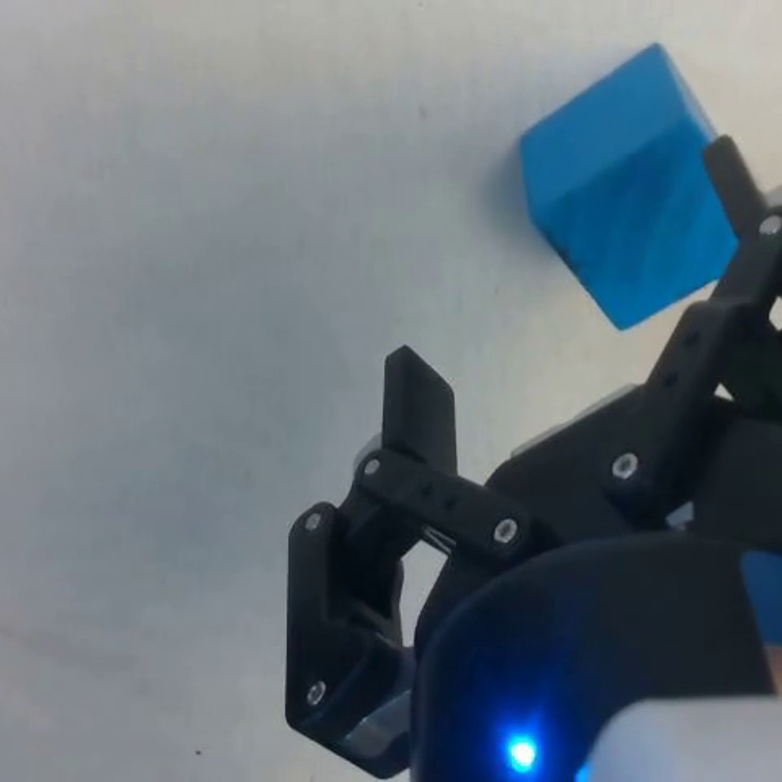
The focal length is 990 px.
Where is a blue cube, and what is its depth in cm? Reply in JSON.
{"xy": [623, 199], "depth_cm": 26.4}
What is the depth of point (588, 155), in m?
0.27
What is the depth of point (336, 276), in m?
0.34
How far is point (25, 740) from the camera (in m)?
0.54
